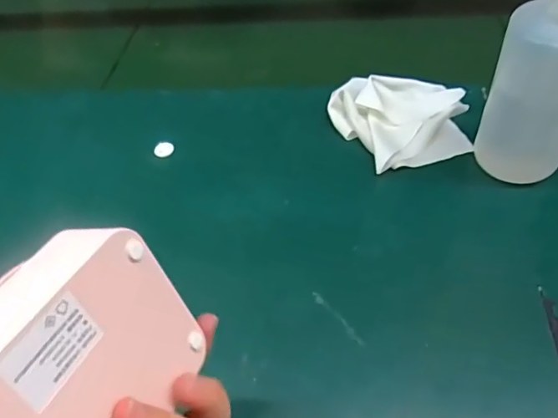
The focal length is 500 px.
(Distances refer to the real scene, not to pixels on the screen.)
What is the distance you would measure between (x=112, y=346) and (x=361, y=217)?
0.270m

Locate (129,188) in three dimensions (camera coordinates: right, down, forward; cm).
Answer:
(-14.6, -2.0, 48.8)

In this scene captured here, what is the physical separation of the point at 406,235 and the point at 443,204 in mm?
50

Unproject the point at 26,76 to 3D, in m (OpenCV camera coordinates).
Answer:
(-0.460, -0.241, 0.905)

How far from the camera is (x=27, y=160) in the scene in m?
0.510

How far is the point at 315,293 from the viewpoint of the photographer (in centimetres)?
39.8

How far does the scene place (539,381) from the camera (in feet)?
1.098

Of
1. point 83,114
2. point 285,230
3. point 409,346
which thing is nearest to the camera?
point 409,346

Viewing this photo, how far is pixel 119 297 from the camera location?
0.232m

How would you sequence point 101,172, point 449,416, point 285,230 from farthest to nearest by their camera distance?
1. point 101,172
2. point 285,230
3. point 449,416

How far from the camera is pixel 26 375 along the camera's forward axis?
19.3 centimetres

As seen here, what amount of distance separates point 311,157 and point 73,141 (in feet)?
0.833

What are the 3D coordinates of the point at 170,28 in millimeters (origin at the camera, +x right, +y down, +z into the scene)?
(-153, -256, 703)

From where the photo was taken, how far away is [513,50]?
0.388m

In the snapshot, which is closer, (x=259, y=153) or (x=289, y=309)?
(x=289, y=309)

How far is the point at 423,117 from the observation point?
0.507 meters

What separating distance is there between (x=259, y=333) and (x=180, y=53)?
0.450m

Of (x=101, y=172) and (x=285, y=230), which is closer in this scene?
(x=285, y=230)

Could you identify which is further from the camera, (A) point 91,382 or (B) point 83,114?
(B) point 83,114

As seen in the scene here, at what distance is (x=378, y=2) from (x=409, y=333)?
639 millimetres

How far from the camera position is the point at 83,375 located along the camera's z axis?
0.215m

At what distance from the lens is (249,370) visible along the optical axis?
363 millimetres

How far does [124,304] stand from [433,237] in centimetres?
28.0
